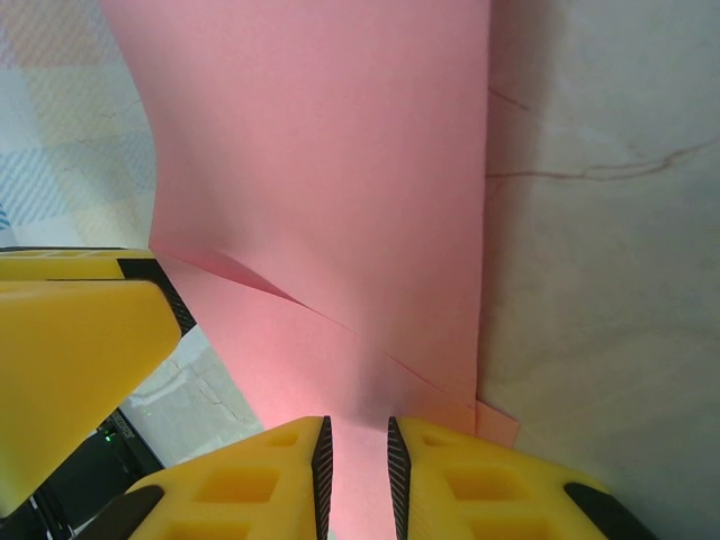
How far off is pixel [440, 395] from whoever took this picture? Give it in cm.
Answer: 8.0 cm
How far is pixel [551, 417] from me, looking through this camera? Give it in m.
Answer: 0.065 m
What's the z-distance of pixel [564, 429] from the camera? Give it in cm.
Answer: 6.4 cm
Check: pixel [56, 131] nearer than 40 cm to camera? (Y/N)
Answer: Y
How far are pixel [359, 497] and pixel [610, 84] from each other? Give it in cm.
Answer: 11.0 cm
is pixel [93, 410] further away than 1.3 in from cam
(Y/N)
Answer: Y
